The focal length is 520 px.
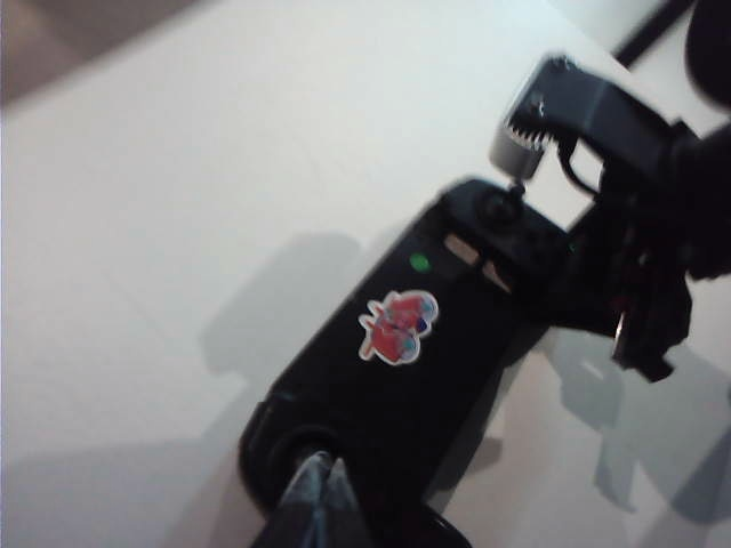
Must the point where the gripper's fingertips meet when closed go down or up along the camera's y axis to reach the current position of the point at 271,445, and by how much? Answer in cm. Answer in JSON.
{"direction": "down", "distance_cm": 2.8}

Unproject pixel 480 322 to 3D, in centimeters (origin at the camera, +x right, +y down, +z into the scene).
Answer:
(5.4, 2.4, 26.5)

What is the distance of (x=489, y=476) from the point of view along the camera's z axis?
26.7 cm

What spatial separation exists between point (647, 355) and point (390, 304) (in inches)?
4.48

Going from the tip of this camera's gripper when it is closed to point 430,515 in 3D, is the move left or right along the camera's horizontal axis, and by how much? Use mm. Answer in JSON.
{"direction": "right", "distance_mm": 31}

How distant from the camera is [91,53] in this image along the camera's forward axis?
296 millimetres

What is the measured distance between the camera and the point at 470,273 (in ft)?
0.910

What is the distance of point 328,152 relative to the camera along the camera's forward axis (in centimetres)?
32.0

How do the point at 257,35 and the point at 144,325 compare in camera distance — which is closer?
the point at 144,325

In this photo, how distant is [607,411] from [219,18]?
1.129 feet

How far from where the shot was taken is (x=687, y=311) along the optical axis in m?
0.212

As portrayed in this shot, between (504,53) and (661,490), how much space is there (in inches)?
12.99

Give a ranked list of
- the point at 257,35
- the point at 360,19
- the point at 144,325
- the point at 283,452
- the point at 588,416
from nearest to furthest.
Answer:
the point at 283,452
the point at 144,325
the point at 588,416
the point at 257,35
the point at 360,19

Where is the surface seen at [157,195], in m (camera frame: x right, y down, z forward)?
(-0.114, -0.042, 0.273)

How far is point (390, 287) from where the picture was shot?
26.2 cm

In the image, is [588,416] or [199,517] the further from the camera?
[588,416]

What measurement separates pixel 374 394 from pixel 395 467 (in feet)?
0.107

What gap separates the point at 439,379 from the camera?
0.245 meters

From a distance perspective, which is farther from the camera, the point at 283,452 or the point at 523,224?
the point at 523,224

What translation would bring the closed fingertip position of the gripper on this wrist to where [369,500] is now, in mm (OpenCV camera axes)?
(7, 49, 107)

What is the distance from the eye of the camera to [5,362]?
0.717 feet

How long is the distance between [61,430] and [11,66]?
0.649 ft

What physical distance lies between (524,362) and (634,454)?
0.270 feet

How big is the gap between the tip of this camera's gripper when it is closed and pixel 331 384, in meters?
0.136

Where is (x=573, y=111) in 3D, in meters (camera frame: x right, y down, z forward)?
(0.084, -0.070, 0.220)

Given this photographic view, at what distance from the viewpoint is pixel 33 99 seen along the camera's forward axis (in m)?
0.273

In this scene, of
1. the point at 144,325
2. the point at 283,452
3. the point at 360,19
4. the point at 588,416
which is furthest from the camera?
the point at 360,19
